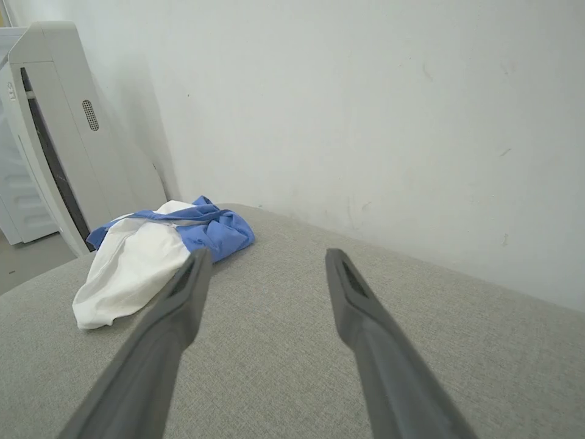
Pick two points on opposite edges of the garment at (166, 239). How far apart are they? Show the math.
Real size ≈ 21.1 cm
Opposite edges: (75, 294), (219, 209)
Size in the image = √((219 − 75)² + (294 − 209)²) = 167 px
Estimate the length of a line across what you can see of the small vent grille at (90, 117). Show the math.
Real size ≈ 8.5 cm
Opposite edges: (85, 100), (95, 130)
Size in the image = √((95 − 85)² + (130 − 100)²) = 32 px
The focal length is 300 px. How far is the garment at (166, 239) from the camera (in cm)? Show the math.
Distance from the camera = focal length × real size ÷ size in the image = 300 × 21.1 ÷ 167 = 37.9 cm
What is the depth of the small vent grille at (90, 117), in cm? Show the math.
Distance from the camera = focal length × real size ÷ size in the image = 300 × 8.5 ÷ 32 = 79.7 cm
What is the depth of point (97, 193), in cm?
93.9
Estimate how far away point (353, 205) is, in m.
0.603
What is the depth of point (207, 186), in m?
0.977
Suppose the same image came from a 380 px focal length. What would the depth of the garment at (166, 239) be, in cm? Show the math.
Distance from the camera = focal length × real size ÷ size in the image = 380 × 21.1 ÷ 167 = 48.0 cm
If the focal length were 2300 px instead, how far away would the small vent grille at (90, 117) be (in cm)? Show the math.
Distance from the camera = focal length × real size ÷ size in the image = 2300 × 8.5 ÷ 32 = 610.9 cm
